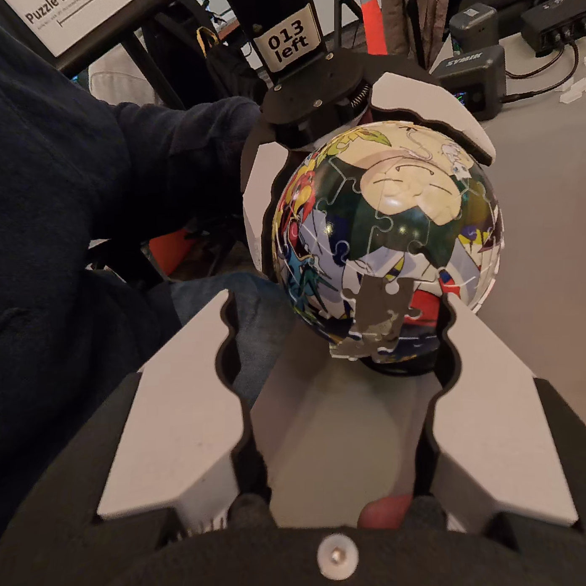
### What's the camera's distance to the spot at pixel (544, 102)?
Approximately 35.1 centimetres.

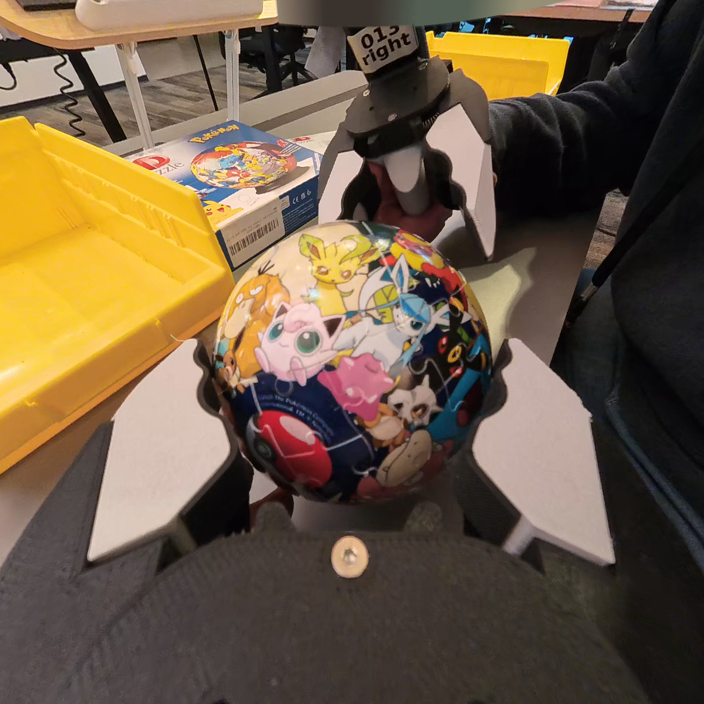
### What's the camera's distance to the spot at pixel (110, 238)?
Approximately 34.1 centimetres.

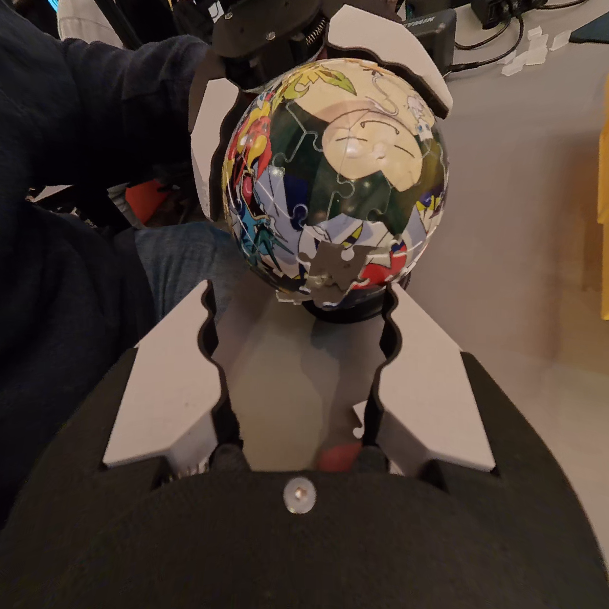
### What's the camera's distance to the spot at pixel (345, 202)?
Approximately 11.0 centimetres.

